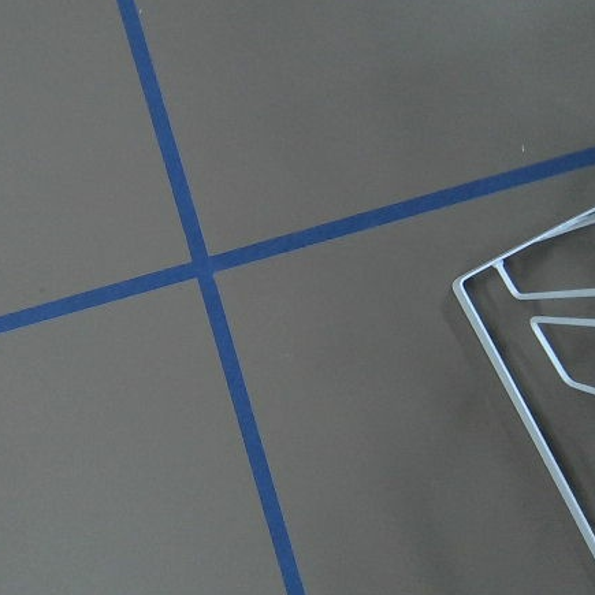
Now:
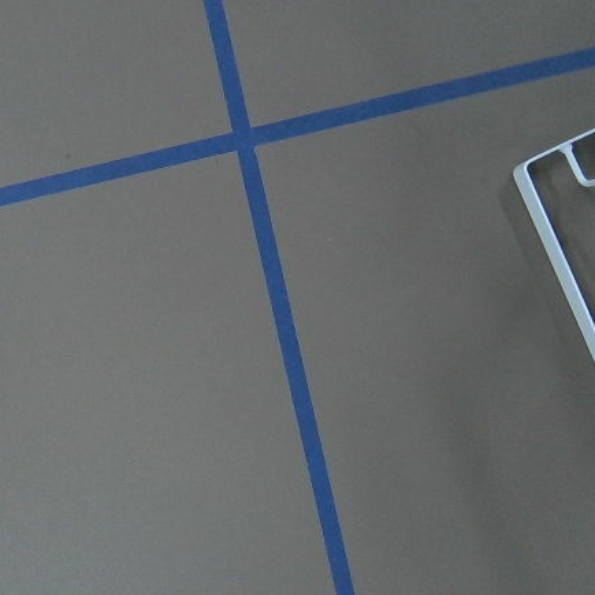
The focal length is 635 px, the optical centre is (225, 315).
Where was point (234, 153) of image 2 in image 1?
[194, 280]
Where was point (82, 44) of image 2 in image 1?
[51, 188]
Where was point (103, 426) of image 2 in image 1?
[84, 541]
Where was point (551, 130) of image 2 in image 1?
[484, 247]
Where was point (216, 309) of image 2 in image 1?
[185, 426]
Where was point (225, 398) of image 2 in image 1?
[197, 509]
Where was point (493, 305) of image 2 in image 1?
[442, 410]
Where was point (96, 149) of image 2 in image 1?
[67, 283]
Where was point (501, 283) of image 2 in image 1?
[448, 389]
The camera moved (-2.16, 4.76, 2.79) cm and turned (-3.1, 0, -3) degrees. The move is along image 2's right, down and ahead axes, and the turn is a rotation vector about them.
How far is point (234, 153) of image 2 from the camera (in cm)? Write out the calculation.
Match in image 1: (194, 280)
Lens distortion: small
Corrected for the turn = (194, 280) rotated by (3.1, 0, 3) degrees = (197, 244)
Disparity in y = 244 - 153 = 91 px
Pixels from centre = 244 - 315 = -71 px
Depth = (focal length × move down - pixels from centre × move ahead) / disparity = (635 × 4.76 - (-71) × 2.79) / 91 = (3022.6 - (-198.09)) / 91 = 3220.69 / 91 = 35.4 cm
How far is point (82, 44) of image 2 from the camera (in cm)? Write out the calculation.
Match in image 1: (51, 188)
Lens distortion: small
Corrected for the turn = (51, 188) rotated by (3.1, 0, 3) degrees = (57, 143)
Disparity in y = 143 - 44 = 99 px
Pixels from centre = 143 - 315 = -172 px
Depth = (focal length × move down - pixels from centre × move ahead) / disparity = (635 × 4.76 - (-172) × 2.79) / 99 = (3022.6 - (-479.88)) / 99 = 3502.48 / 99 = 35.4 cm
